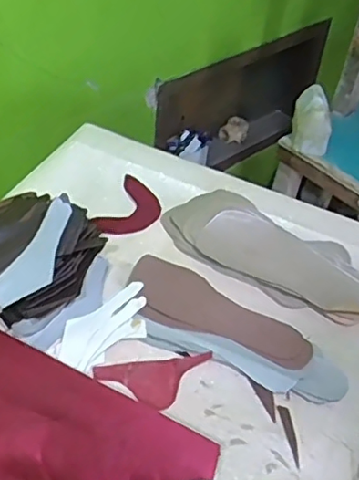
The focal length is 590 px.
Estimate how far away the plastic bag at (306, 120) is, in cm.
126.0
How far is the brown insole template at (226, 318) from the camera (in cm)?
77.8
